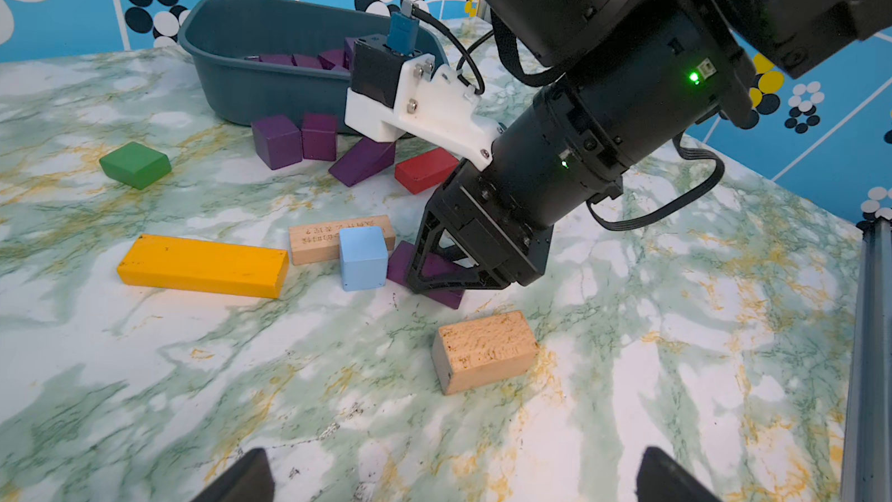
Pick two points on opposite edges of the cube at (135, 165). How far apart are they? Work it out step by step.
Real size ~ 3.7 cm
Opposite edges: (125, 145), (146, 186)
Size in pixels = sqrt((146 - 125)**2 + (186 - 145)**2) = 46 px
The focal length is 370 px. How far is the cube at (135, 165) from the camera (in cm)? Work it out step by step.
Distance from the camera = focal length * real size / size in pixels = 370 * 3.7 / 46 = 29.8 cm
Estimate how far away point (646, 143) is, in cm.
16.6
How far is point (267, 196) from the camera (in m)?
0.31
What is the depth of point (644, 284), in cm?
33.6
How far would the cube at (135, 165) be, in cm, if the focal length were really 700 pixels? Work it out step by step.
Distance from the camera = focal length * real size / size in pixels = 700 * 3.7 / 46 = 56.3 cm
